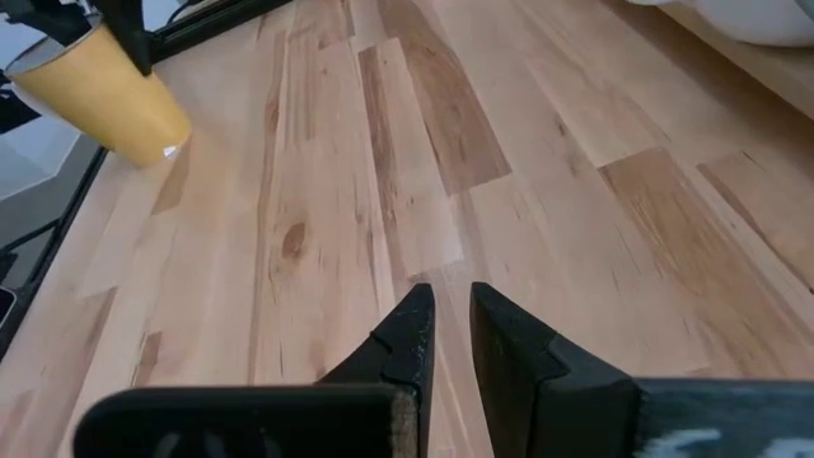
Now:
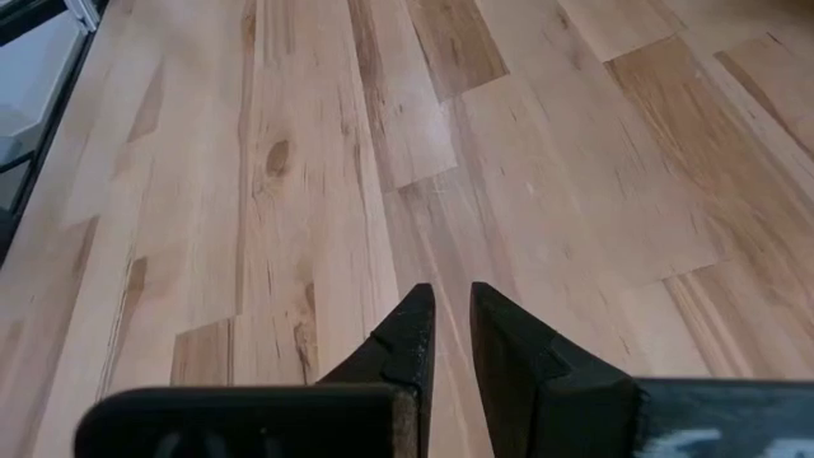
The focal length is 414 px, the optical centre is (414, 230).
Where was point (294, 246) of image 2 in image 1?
[307, 329]
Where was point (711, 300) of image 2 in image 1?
hidden
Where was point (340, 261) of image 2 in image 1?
[351, 347]
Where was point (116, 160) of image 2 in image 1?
[138, 233]
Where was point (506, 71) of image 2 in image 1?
[509, 171]
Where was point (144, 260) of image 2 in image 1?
[158, 335]
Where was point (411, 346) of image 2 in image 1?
on the gripper
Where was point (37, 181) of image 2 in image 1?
[59, 250]
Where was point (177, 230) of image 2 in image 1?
[193, 307]
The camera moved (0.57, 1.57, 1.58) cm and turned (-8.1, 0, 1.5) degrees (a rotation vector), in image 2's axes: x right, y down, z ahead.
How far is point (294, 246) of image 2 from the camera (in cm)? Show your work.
In image 1: (307, 329)
Lens distortion: small
With the camera's turn undone = (307, 329) rotated by (8.1, 0, -1.5) degrees = (311, 271)
Disparity in y = 271 − 246 = 25 px
Pixels from centre = 271 − 230 = 41 px
Depth = (focal length × move down − pixels from centre × move ahead) / disparity = (414 × 1.57 − 41 × 1.58) / 25 = (649.98 − 64.78) / 25 = 585.2 / 25 = 23.4 cm
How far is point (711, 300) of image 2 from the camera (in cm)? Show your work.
In image 1: hidden, so can't triangulate
Depth by eye ≈ 14.9 cm
